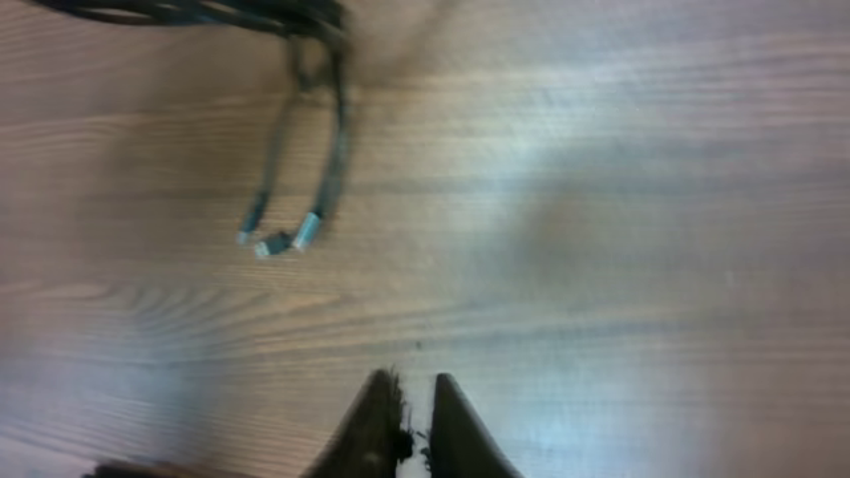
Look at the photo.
1. left or right of the jaws: the small plug seen at (275,243)
Left
2. How far must the end effector move forward until its tips are level with the small plug seen at (275,243)? Spell it out.
Two hundred fifty-three millimetres
